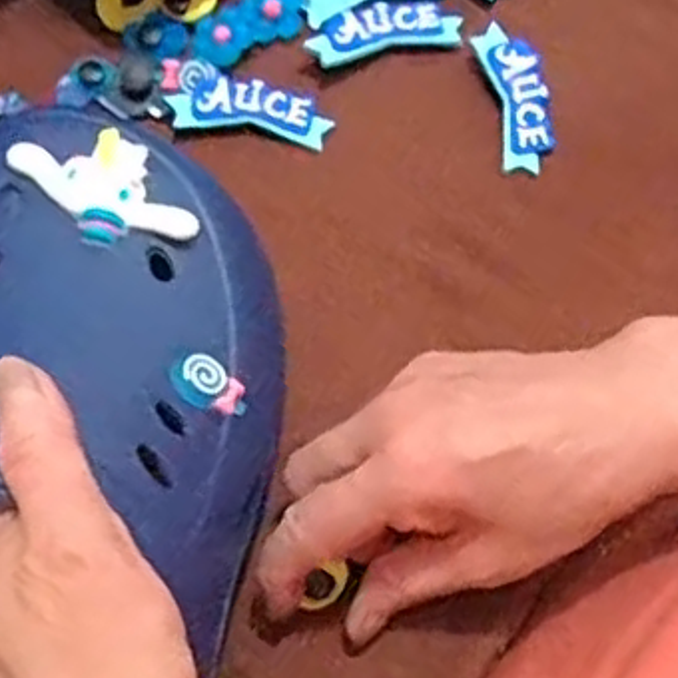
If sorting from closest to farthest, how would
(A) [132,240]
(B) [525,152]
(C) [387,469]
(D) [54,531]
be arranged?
(D) [54,531] < (C) [387,469] < (A) [132,240] < (B) [525,152]

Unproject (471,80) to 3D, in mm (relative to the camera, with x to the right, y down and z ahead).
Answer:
(53, -103, 450)

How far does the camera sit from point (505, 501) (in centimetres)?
31.7

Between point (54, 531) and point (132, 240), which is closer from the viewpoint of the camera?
point (54, 531)

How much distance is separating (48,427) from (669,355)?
0.180 m

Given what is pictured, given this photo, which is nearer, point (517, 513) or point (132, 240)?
point (517, 513)

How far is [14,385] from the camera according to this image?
29.1 centimetres

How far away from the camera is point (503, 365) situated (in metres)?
0.343

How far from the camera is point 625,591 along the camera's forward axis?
36.4 cm

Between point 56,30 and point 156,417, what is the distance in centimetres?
20.8

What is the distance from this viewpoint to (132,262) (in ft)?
1.184

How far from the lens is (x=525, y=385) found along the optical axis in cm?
33.0

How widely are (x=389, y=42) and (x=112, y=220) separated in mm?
151

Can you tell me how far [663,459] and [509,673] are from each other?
0.097m

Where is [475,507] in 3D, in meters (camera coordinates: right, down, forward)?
(0.039, 0.048, 0.316)

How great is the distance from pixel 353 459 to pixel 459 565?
0.150ft

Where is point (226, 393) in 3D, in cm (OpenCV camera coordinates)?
(-3.5, 1.7, 34.6)

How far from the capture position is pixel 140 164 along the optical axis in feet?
1.236

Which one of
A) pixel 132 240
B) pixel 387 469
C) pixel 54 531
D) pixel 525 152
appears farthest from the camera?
pixel 525 152

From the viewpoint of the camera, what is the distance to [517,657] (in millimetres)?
369

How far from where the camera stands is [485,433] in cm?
31.4

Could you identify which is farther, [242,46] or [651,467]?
[242,46]
